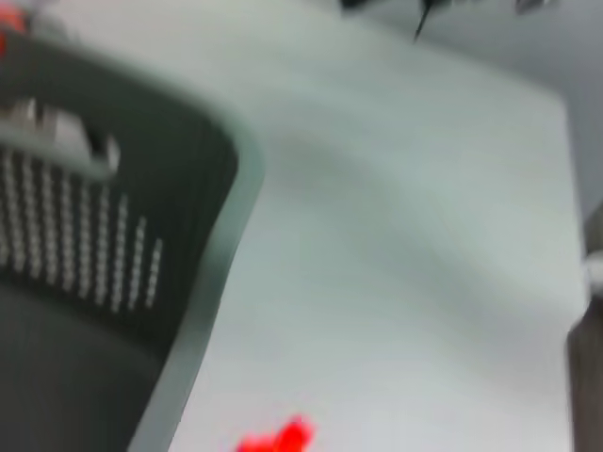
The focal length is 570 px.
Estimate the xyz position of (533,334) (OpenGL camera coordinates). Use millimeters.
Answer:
(186, -82, -453)

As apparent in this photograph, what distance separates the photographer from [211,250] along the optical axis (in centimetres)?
18.2

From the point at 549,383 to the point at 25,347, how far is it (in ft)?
1.169

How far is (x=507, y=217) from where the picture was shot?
1.817ft

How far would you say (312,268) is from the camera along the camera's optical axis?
0.442 m

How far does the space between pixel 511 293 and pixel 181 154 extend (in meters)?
0.338

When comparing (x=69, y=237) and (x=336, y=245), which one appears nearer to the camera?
(x=69, y=237)

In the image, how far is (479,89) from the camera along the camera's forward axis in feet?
2.375

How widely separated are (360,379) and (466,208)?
23.6cm

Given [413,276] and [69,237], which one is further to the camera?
[413,276]

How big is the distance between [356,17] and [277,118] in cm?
29.3

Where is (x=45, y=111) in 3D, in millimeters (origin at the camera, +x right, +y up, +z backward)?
(-110, 52, -255)

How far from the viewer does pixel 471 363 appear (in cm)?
41.8

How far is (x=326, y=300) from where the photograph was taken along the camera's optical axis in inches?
16.70

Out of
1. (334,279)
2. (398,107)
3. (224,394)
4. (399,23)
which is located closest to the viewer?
(224,394)

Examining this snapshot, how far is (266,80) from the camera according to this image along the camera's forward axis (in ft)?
2.030

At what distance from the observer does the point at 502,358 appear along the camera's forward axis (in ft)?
1.407

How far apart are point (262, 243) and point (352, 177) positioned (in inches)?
5.25

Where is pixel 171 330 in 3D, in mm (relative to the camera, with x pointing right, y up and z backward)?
(-69, -56, -321)

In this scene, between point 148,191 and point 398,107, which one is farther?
point 398,107

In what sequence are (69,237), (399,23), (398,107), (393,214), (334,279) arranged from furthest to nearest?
(399,23)
(398,107)
(393,214)
(334,279)
(69,237)

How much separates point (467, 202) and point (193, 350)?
0.422 meters

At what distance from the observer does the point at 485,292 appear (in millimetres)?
474
